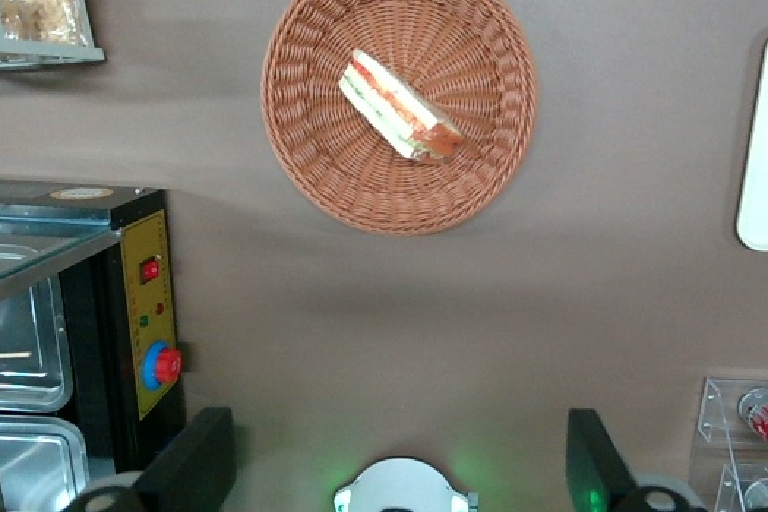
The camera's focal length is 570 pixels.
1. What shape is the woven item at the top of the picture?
It is round, like a shallow bowl.
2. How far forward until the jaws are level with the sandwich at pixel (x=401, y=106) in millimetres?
Approx. 418 mm.
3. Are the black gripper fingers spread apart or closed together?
Spread apart
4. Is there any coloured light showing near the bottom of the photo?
Yes, a soft green glow falls on the grey surface near the bottom.
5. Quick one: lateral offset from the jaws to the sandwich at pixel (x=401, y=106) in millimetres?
Left 30 mm.
